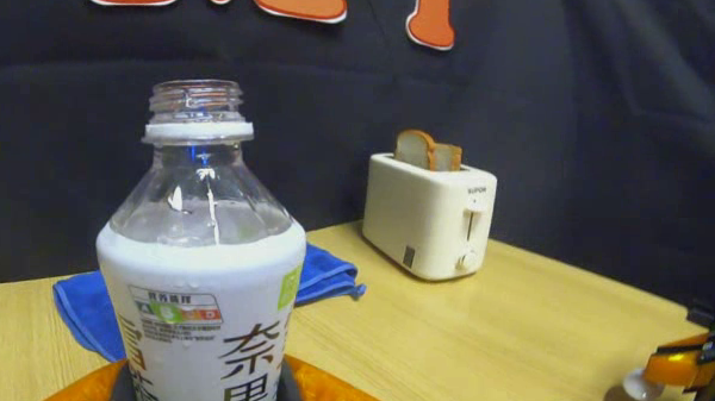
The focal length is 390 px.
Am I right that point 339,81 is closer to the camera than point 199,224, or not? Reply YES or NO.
NO

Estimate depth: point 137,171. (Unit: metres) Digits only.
0.386

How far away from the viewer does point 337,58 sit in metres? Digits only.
0.540

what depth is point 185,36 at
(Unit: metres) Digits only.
0.376

